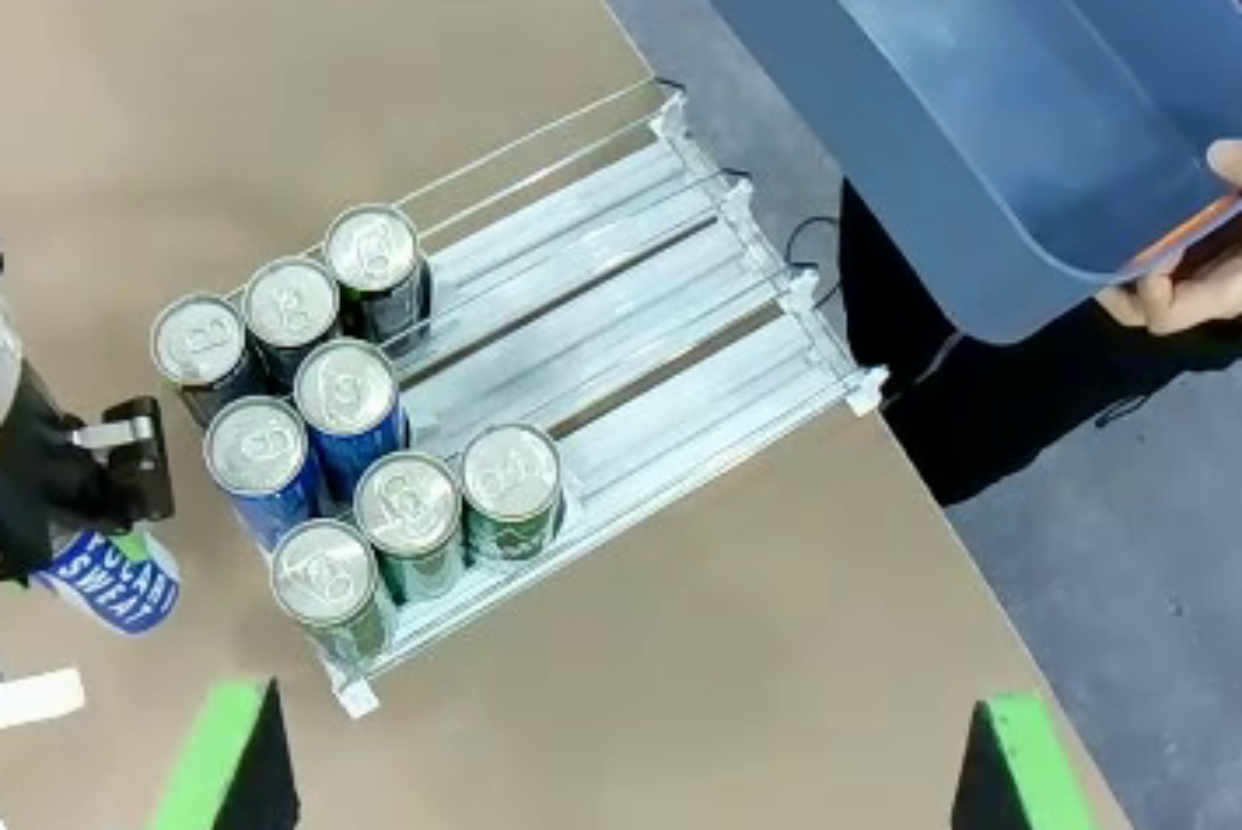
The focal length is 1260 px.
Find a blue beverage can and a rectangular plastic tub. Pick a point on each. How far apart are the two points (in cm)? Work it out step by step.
Blue beverage can: pixel (260, 457), depth ≈ 60.1 cm
Rectangular plastic tub: pixel (1012, 54), depth ≈ 62.7 cm
Gap across the image ≈ 43.8 cm
Depth gap = 62.7 - 60.1 = 2.6 cm
Total distance = sqrt(gap across the image^2 + depth gap^2) = sqrt(43.8^2 + 2.6^2) = 43.9 cm
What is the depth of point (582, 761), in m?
0.697
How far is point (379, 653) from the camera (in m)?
0.693
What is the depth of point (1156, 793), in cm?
162.5
